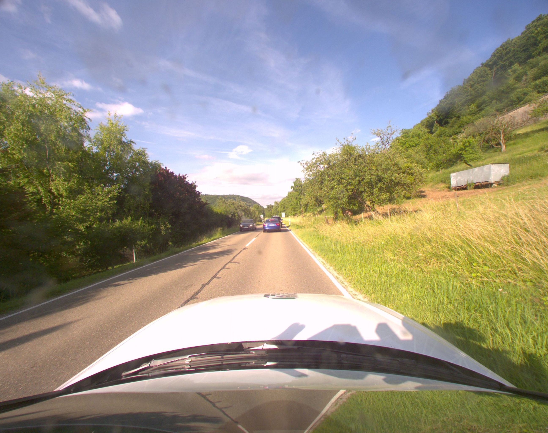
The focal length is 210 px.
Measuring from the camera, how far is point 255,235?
56.6ft

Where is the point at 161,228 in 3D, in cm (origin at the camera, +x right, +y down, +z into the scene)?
(-856, 99, 1507)

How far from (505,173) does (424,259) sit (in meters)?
27.2

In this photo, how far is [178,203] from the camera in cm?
1825

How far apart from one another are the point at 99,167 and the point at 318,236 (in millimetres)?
14376

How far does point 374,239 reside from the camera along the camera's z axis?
7412 millimetres

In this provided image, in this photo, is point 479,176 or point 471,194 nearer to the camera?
point 471,194

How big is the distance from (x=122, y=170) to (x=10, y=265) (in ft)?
26.5

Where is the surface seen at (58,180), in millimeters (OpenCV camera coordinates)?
(-10967, -1740, 10257)

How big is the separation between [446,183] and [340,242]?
33.5 metres

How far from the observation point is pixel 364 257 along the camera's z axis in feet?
20.8

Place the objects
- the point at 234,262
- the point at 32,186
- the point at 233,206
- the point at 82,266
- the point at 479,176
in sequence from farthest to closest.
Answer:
1. the point at 233,206
2. the point at 479,176
3. the point at 32,186
4. the point at 82,266
5. the point at 234,262

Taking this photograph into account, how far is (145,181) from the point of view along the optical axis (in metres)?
14.9

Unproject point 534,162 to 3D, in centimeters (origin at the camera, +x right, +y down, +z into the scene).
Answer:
(2878, -588, 2300)

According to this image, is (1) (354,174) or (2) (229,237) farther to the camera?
(2) (229,237)

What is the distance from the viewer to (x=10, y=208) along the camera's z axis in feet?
18.3

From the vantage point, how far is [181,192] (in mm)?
18288

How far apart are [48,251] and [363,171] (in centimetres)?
1631

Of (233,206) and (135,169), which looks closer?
(135,169)

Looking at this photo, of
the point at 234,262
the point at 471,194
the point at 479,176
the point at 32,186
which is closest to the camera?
the point at 234,262

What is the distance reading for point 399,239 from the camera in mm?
6300

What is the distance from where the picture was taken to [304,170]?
1483 cm

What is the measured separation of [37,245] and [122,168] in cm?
696
